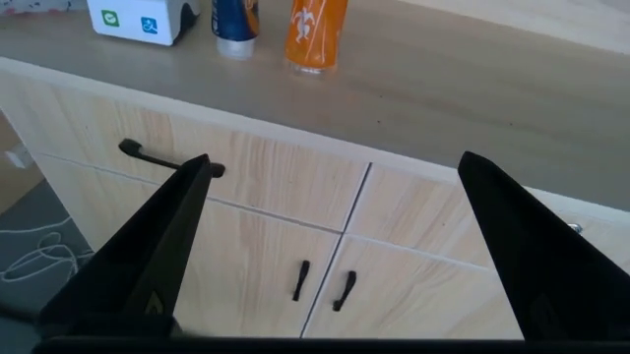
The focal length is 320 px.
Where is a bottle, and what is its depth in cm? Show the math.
Location: (239, 32)
Edges: (213, 29), (259, 29)
Size in the image = 259 - 213 = 46 px
True size ≈ 5.3 cm
Depth = focal length × true size / size in the image = 320 × 5.3 / 46 = 36.9 cm
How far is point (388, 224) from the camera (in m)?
0.392
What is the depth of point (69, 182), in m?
0.497
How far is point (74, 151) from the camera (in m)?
0.428
